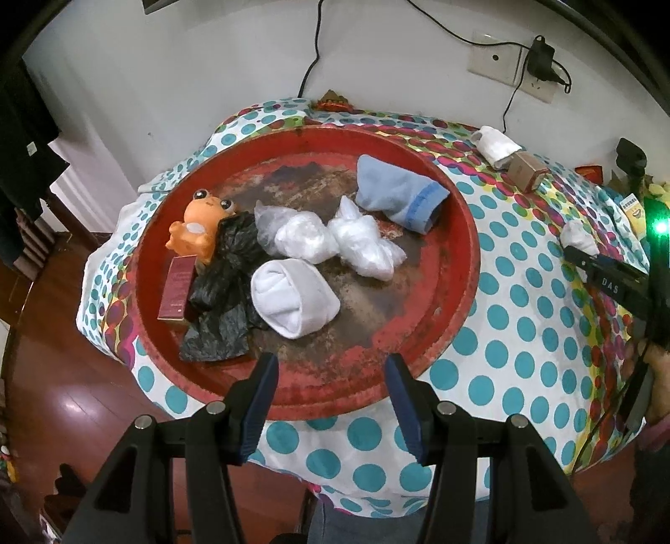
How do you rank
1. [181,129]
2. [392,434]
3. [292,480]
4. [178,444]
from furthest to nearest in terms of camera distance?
[292,480], [181,129], [392,434], [178,444]

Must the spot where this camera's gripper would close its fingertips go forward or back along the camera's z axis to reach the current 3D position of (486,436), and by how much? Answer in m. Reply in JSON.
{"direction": "back", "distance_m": 0.067}

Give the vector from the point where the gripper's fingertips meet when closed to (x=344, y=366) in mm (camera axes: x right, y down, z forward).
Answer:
(10, 22, 50)

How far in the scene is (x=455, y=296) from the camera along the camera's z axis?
0.176 metres

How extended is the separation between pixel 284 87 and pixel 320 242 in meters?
0.391

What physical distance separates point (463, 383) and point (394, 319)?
75mm

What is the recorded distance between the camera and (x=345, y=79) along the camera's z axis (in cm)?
33.5

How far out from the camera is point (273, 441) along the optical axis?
156 millimetres

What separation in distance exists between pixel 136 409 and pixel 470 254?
1.106m

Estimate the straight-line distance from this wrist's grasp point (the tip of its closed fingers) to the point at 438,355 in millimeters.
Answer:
68

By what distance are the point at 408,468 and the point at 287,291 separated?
0.495ft

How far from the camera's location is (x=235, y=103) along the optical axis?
402mm

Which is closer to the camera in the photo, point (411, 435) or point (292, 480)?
point (411, 435)

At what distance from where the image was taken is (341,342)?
0.620 ft

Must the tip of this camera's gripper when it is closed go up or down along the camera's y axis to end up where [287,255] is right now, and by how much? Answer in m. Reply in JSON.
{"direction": "up", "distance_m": 0.061}

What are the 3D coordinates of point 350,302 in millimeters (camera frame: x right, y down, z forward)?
(16, 11, 204)

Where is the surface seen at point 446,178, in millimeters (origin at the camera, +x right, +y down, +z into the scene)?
(114, -110, 220)

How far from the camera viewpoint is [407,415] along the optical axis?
3.16 inches

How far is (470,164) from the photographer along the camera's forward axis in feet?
0.953

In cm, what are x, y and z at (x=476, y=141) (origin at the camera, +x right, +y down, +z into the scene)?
(23.1, -23.4, 31.1)

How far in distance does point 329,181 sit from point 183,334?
222 mm

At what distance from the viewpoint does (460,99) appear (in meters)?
0.310

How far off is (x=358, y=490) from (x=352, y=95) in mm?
534

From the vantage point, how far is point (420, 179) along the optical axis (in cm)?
20.9

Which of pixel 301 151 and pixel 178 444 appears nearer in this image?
pixel 178 444

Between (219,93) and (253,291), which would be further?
(219,93)

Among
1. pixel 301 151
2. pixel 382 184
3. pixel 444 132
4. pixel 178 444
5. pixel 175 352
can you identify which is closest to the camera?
pixel 178 444
